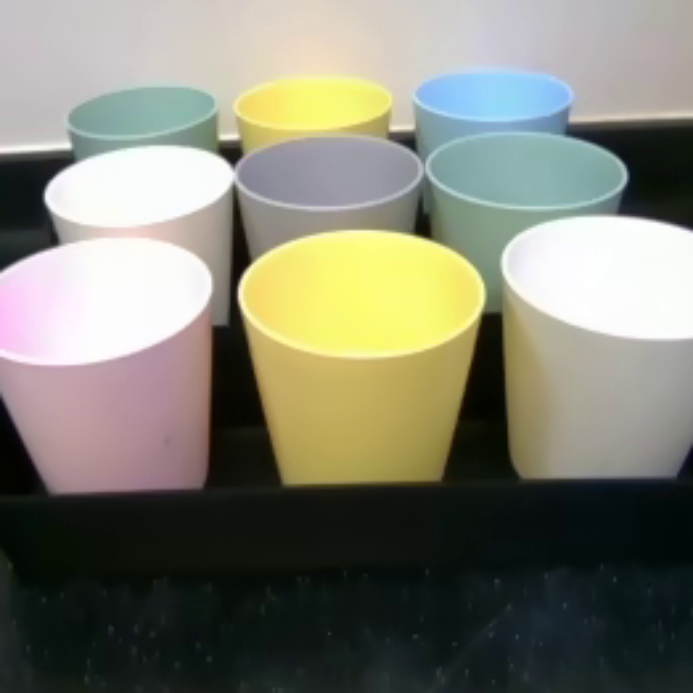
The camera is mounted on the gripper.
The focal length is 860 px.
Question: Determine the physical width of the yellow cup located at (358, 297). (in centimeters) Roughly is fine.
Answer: 7 centimetres

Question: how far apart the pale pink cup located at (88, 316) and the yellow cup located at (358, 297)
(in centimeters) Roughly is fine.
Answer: 10 centimetres

